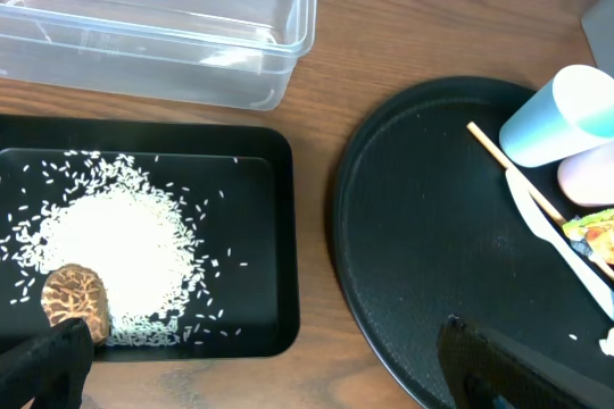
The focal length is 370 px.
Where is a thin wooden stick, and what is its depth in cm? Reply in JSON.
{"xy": [489, 145], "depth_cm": 38.7}
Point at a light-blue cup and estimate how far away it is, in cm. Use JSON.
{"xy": [540, 140], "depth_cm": 34.6}
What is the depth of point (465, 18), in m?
0.460
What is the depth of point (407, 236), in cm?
34.5
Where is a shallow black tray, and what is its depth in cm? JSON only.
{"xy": [439, 251], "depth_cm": 34.4}
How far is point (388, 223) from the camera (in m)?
0.347
